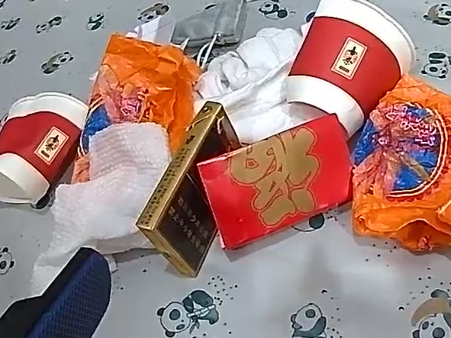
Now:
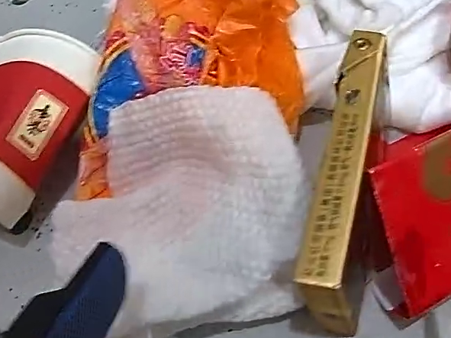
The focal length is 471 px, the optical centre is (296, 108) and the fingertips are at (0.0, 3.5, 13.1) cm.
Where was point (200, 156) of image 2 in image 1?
[129, 160]
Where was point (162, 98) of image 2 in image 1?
[109, 130]
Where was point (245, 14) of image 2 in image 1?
[164, 81]
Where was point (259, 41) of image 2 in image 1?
[174, 96]
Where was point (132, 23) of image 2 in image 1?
[105, 88]
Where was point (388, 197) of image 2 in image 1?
[209, 183]
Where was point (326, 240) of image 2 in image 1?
[153, 208]
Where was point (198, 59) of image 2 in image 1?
[139, 109]
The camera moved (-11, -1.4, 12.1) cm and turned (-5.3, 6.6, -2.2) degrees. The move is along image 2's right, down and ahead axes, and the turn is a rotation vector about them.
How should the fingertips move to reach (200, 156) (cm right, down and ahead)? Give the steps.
In image 1: (129, 160)
Lens distortion: too large to triangulate
Depth ≈ 15.5 cm
Right of the camera = (x − centre x) × depth ÷ focal length = (200 − 296) × 15.5 ÷ 471 = -3.2 cm
Down from the camera = (y − centre y) × depth ÷ focal length = (156 − 108) × 15.5 ÷ 471 = 1.6 cm
From the fingertips = (right, down, depth) − fingertips = (-3.2, 1.6, 15.5) − (0.0, 3.5, 13.1) = (-3.2, -1.9, 2.4) cm
If I closed now, would that point be between the fingertips? no
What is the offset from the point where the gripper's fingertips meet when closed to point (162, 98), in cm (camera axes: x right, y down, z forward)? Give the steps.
In image 1: (109, 130)
Lens distortion: too large to triangulate
Depth ≈ 15.7 cm
Right of the camera = (x − centre x) × depth ÷ focal length = (162 − 296) × 15.7 ÷ 471 = -4.5 cm
Down from the camera = (y − centre y) × depth ÷ focal length = (98 − 108) × 15.7 ÷ 471 = -0.3 cm
From the fingertips = (right, down, depth) − fingertips = (-4.5, -0.3, 15.7) − (0.0, 3.5, 13.1) = (-4.5, -3.8, 2.6) cm
If I closed now, would that point be between the fingertips? no
